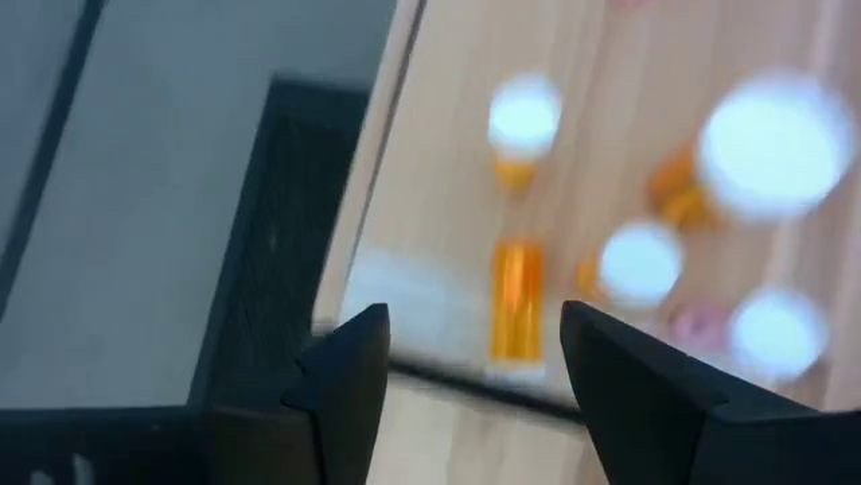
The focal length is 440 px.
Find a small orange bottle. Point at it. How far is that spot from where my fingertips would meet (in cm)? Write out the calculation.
Where the fingertips would meet: pixel (475, 323), depth ≈ 11.0 cm
Small orange bottle: pixel (518, 257), depth ≈ 21.1 cm
Forward = object depth − fingertip depth = 21.1 − 11.0 = 10.1 cm
Right of the fingertips ≈ 3.0 cm
Down from the fingertips ≈ -1.4 cm
Total distance = √(forward² + right² + down²) = √(10.1² + 3.0² + (-1.4)²) = 10.6 cm
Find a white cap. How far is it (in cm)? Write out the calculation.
Pixel: (778, 132)
Opposite edges: (717, 107), (832, 188)
Apparent size = √((832 − 717)² + (188 − 107)²) = 141 px
Physical size ≈ 4.6 cm
Depth = focal length × physical size ÷ apparent size = 440 × 4.6 ÷ 141 = 14.4 cm
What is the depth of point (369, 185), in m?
0.235
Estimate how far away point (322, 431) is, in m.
0.062
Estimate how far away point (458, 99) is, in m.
0.234
